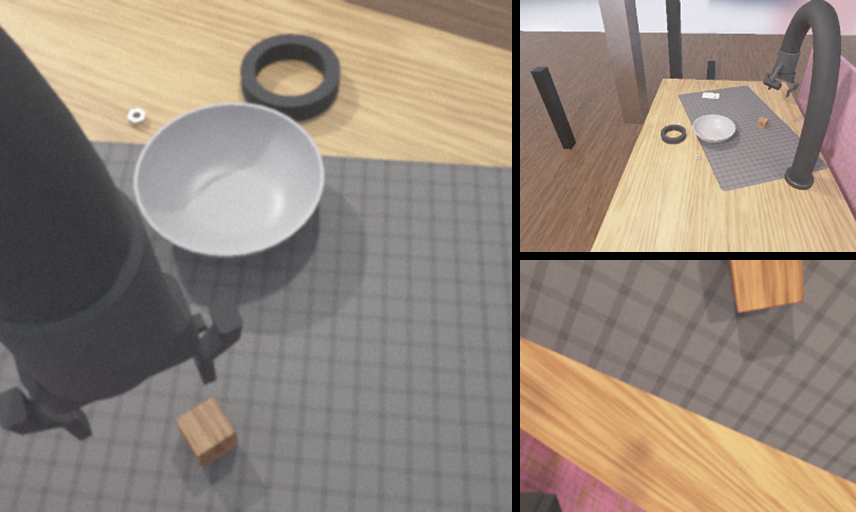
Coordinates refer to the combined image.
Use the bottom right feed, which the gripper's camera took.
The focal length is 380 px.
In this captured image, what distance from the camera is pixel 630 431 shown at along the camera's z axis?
28.6 cm

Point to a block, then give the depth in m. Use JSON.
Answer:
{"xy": [766, 263], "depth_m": 0.190}

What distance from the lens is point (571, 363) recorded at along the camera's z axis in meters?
0.260

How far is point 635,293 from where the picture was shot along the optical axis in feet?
0.770

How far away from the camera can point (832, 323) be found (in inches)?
9.44

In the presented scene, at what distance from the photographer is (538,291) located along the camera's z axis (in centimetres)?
23.6

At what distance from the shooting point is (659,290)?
233 mm

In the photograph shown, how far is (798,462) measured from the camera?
11.80 inches
